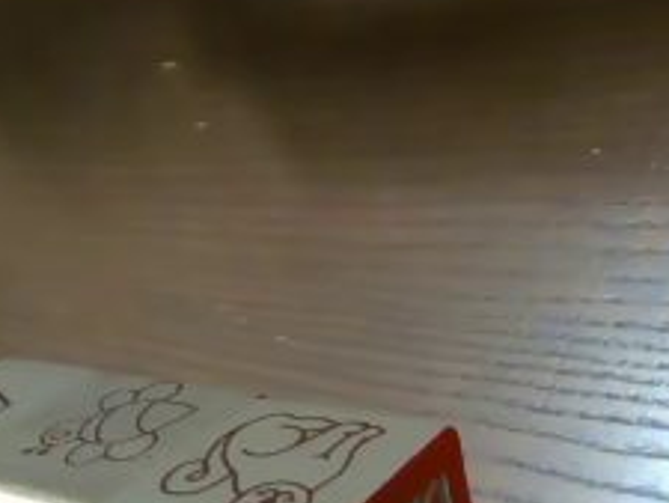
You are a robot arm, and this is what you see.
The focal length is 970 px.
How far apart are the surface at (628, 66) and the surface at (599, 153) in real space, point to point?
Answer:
About 1.8 cm apart.
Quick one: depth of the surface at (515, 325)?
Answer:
I'd estimate 20.5 cm.
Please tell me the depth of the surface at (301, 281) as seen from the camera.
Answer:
It's 23.8 cm away.
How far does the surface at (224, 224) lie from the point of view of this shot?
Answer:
Estimated at 25.0 cm.
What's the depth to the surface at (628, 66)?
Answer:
Looks like 17.8 cm.
